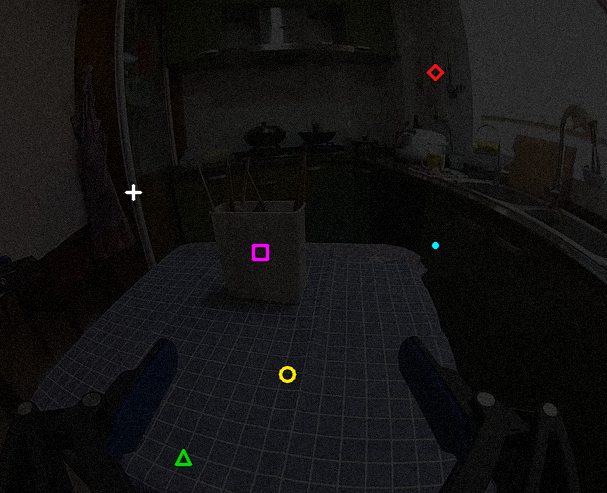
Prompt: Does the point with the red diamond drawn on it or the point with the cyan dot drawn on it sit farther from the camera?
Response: The point with the red diamond drawn on it

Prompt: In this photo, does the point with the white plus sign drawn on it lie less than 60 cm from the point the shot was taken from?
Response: No

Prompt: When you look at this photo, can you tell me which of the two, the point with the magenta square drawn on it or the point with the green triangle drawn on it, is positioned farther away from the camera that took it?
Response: The point with the magenta square drawn on it

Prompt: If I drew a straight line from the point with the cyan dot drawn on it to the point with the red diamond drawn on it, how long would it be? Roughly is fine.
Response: ~132 cm

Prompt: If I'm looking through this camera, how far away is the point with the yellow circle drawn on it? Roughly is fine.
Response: ~31 cm

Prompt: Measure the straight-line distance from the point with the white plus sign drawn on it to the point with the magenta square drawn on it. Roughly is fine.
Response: ~110 cm

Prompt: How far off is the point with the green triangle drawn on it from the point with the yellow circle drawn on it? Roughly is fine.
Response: ~16 cm

